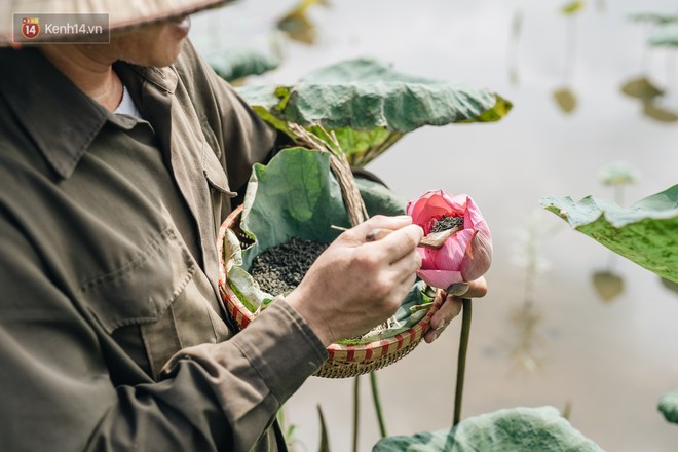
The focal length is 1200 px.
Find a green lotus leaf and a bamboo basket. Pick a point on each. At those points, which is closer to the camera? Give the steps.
Green lotus leaf: at (372, 104), depth: about 176.0 cm
Bamboo basket: at (336, 351), depth: about 142.2 cm
Depths: 142.2 < 176.0
Closer to the camera: bamboo basket
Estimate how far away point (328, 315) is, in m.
1.353
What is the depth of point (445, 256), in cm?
143.3
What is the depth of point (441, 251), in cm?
143.4
